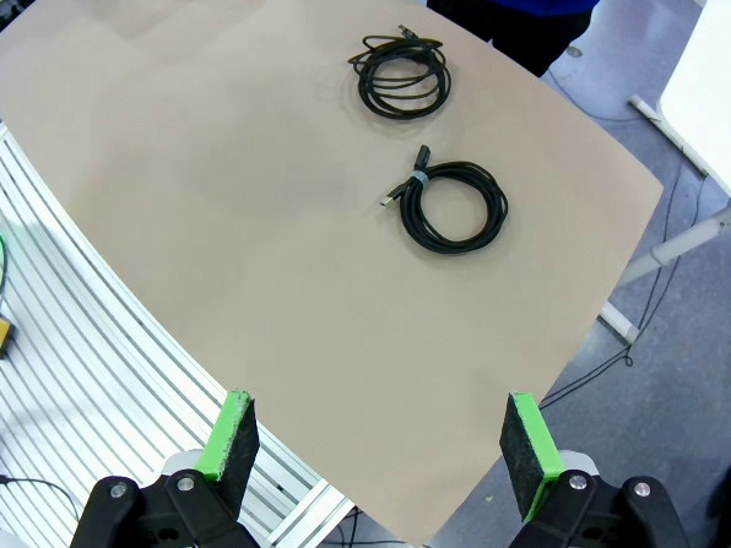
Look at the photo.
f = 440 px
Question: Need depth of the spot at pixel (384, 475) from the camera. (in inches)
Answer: 17.3

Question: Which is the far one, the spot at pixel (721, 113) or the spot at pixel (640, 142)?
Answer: spot at pixel (640, 142)

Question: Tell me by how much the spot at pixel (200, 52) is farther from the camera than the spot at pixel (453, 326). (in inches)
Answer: 3.8

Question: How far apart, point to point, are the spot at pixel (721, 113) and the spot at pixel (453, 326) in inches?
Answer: 28.5

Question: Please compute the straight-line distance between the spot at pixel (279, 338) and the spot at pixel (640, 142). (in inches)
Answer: 75.0

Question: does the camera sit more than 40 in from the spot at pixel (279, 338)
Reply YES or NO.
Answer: NO

